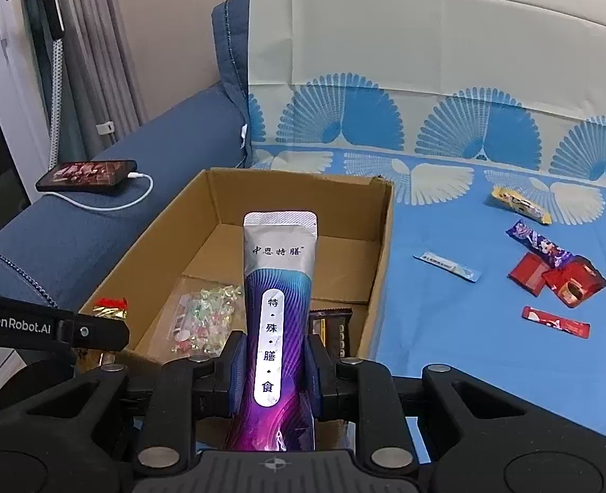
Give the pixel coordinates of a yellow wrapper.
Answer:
(521,205)
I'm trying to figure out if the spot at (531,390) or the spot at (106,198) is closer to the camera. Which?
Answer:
the spot at (531,390)
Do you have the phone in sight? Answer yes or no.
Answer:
yes
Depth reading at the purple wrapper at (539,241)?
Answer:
555 mm
